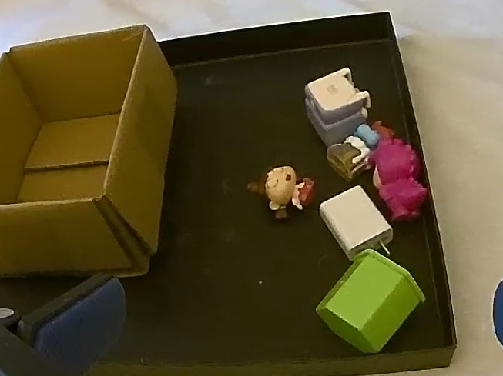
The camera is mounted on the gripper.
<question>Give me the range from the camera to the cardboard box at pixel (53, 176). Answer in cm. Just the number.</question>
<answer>48.9</answer>
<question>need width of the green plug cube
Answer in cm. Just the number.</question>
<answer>4.8</answer>
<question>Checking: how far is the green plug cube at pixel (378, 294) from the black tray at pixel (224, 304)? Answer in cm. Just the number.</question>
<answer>11.7</answer>
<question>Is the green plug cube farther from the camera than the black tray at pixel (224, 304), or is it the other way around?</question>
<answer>black tray</answer>
